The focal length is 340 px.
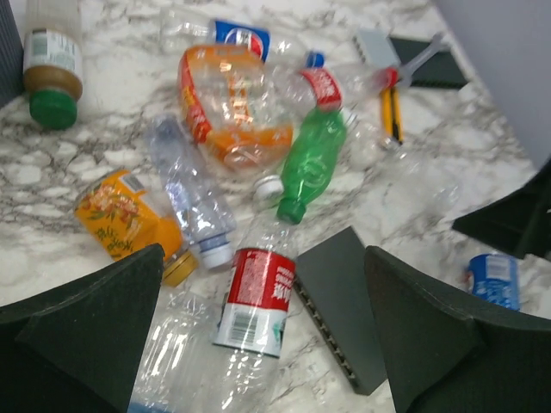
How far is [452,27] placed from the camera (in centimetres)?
78.2

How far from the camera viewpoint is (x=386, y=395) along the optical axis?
14.64 inches

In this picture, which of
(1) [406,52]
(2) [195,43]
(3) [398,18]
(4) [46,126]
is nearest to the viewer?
(4) [46,126]

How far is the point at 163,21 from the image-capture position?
41.3 cm

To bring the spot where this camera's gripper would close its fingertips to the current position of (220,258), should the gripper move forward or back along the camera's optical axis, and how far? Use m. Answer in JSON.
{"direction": "forward", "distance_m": 0.185}

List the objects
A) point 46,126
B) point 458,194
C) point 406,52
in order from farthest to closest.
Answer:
point 406,52, point 458,194, point 46,126

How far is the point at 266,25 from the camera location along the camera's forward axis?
21.37 inches

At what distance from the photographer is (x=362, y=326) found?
36.6 cm

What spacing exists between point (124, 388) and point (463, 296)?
11.0 centimetres

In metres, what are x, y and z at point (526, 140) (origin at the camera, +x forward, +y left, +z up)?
(0.682, -0.508, 0.143)

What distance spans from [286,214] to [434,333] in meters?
0.30

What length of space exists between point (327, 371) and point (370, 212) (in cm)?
21.2

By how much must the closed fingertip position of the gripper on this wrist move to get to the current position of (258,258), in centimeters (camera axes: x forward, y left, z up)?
(16.4, 1.1, -2.5)

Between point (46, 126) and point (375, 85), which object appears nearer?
point (46, 126)

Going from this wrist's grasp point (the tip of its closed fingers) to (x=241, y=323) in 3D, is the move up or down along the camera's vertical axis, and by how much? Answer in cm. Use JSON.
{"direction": "down", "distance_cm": 7.8}

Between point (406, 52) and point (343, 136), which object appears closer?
point (343, 136)

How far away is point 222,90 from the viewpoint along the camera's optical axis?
392mm

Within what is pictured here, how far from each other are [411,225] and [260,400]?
312mm

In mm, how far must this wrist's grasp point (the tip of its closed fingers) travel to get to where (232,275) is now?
179

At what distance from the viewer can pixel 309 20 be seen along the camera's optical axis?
23.17 inches

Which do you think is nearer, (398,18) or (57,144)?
(57,144)

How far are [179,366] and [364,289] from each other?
0.693 feet

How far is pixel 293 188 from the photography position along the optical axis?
386 millimetres

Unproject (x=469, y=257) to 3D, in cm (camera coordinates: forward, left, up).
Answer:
(49.7, -28.4, -7.0)

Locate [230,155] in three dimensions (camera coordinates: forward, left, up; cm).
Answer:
(36.6, 5.2, 6.0)

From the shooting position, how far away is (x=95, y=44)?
0.42 meters

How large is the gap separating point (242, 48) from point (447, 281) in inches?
16.12
